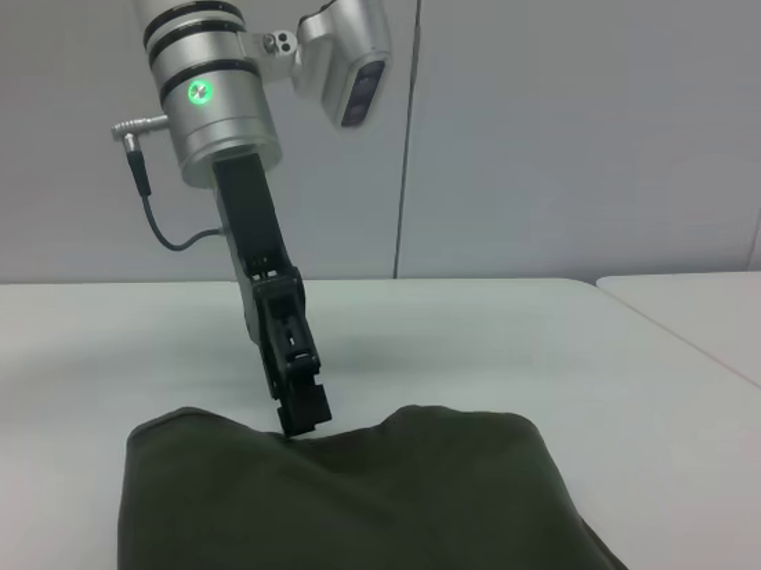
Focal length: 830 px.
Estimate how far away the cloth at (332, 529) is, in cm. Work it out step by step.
Actual size ≈ 21.9 cm
Edge pixels: (119, 529), (589, 529)
Size in the image = 589 - 119 = 470 px
Distance = focal length · actual size / size in the image = 830 · 21.9 / 470 = 38.7 cm
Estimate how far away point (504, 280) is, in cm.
81.7
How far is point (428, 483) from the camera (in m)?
0.44
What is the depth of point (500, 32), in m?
0.74
